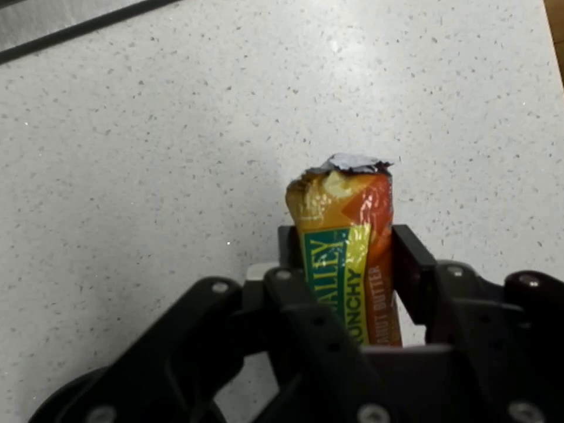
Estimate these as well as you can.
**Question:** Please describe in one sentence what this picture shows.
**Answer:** A black robotic gripper holds a wrapped crunchy peanut butter bar above a pale speckled surface.

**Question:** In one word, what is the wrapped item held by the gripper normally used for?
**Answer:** Eating

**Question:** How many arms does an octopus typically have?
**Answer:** Eight arms

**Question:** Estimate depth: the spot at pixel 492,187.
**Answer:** 290 mm

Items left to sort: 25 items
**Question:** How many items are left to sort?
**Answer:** 25 items

